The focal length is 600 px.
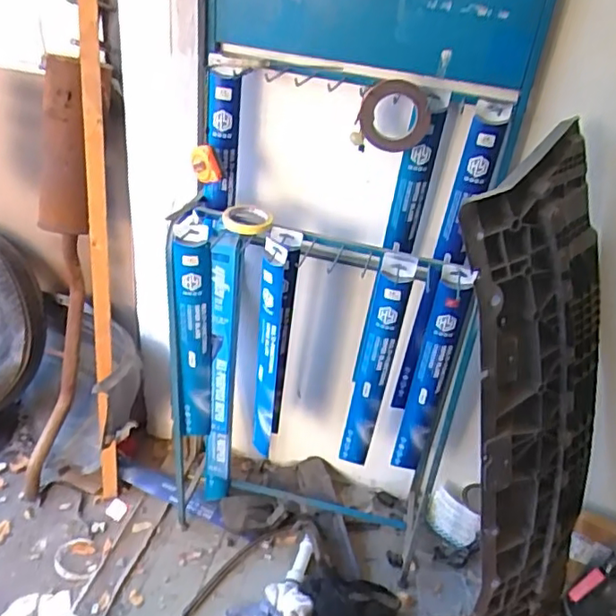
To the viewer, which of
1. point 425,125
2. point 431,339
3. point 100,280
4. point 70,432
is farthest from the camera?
point 70,432

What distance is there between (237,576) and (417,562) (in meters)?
0.455

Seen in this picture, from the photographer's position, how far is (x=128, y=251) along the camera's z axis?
1603 mm

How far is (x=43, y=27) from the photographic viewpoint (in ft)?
4.161

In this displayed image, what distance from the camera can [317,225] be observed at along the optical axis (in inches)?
50.74

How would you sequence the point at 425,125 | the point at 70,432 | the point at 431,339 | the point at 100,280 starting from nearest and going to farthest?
the point at 425,125
the point at 431,339
the point at 100,280
the point at 70,432

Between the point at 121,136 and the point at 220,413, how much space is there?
0.705 m

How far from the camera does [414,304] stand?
4.456ft

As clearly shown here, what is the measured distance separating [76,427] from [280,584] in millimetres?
684

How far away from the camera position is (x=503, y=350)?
3.618 ft

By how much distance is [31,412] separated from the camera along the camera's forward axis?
1832mm

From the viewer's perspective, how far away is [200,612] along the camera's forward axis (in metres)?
1.387

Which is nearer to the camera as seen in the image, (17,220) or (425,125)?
(425,125)

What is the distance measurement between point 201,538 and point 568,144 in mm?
1229

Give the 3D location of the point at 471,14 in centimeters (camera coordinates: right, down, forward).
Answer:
(28.8, -51.6, 105.6)

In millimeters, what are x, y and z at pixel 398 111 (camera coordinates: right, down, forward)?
(161, -347, 1059)

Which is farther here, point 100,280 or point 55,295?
point 55,295

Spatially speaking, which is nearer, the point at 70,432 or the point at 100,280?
the point at 100,280

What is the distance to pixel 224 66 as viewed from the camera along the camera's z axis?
3.502 ft

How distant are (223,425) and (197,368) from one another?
0.186 meters

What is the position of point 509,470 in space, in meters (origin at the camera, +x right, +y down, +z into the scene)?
(0.396, 0.319, 1.176)

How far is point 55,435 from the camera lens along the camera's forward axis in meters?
1.616

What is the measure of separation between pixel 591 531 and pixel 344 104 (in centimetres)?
119.8
